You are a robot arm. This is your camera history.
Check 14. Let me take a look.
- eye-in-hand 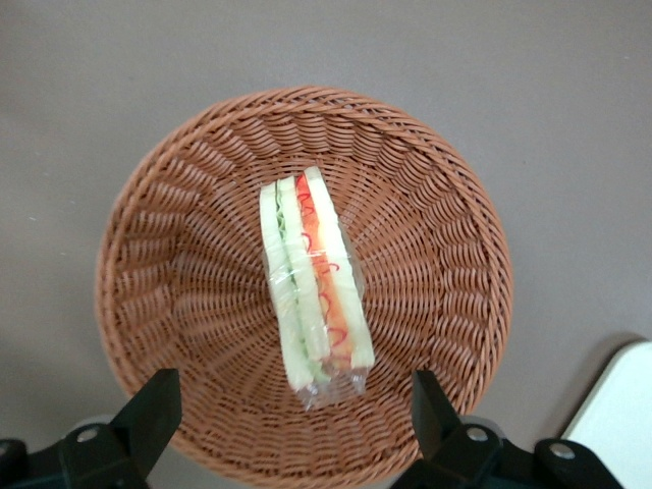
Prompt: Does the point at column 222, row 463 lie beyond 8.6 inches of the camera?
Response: Yep

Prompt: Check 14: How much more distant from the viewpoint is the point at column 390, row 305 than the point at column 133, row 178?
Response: 2 inches

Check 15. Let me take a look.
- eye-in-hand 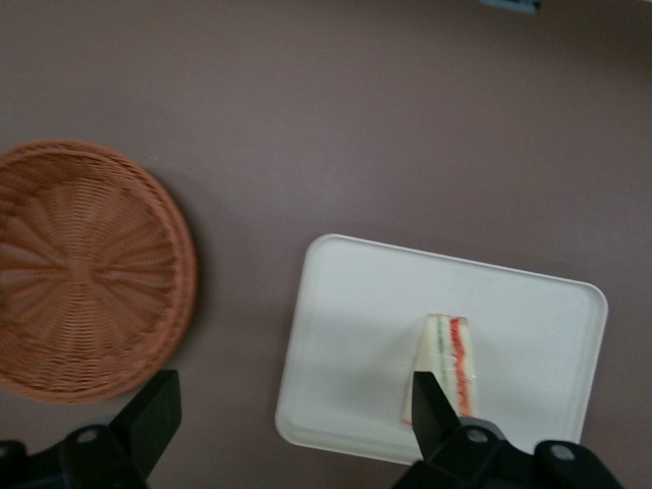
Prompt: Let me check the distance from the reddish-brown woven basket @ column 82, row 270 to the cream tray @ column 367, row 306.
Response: 14 inches

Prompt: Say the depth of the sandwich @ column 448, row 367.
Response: 17 inches

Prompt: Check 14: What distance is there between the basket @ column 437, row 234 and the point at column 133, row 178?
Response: 9 inches

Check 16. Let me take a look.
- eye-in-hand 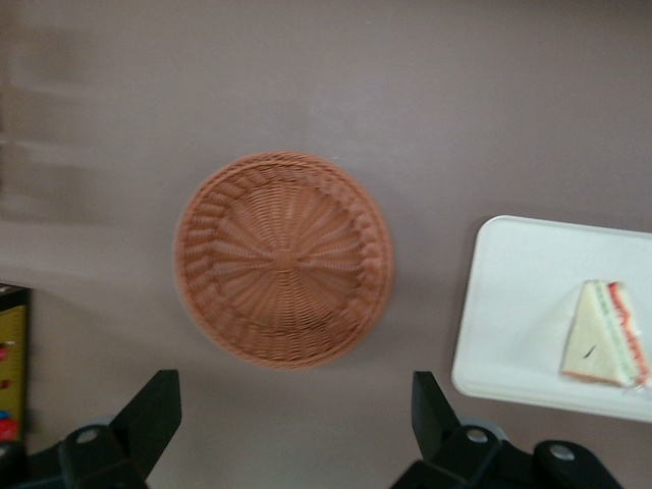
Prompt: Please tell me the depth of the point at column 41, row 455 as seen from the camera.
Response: 4 inches

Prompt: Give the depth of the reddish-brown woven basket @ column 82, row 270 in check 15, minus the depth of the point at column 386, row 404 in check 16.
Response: -5 inches

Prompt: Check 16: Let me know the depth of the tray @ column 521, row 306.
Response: 22 inches

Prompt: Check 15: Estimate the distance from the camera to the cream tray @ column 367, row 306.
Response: 19 inches

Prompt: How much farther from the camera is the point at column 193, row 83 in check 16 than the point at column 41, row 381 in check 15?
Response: 4 inches

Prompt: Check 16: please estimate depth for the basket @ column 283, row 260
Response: 22 inches

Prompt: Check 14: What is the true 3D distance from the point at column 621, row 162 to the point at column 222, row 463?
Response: 16 inches

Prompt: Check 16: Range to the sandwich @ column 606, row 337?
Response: 20 inches

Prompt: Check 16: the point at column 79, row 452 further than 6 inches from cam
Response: Nope

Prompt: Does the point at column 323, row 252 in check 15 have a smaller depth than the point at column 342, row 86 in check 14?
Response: Nope

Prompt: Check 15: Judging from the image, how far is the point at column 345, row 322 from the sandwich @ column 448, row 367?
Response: 5 inches

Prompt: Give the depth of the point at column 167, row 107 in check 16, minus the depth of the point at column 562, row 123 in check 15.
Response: 3 inches

